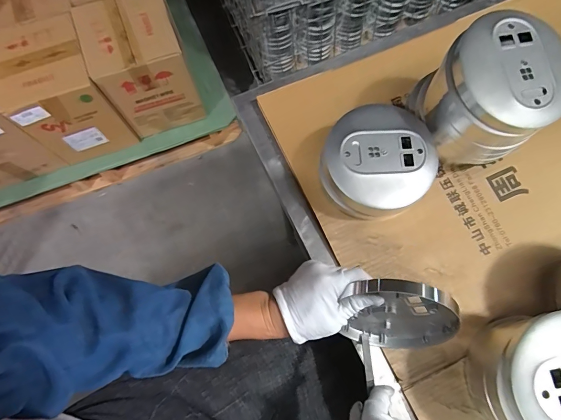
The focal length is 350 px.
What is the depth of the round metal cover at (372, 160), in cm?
44.3
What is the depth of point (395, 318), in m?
0.372
